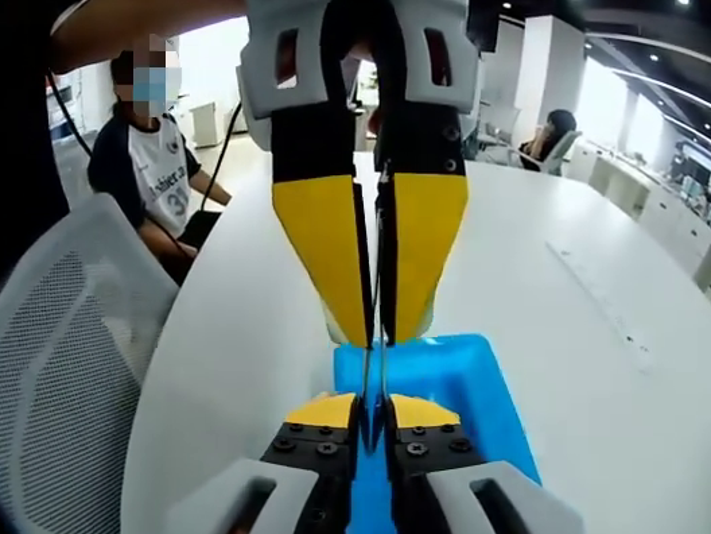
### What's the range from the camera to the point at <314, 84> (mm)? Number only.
68

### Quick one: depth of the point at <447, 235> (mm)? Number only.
72

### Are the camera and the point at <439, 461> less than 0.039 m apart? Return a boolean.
False

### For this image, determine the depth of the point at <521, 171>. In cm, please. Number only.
77.4

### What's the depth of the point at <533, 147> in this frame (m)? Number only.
1.706

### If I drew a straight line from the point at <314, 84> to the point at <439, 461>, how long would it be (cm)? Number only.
10.8

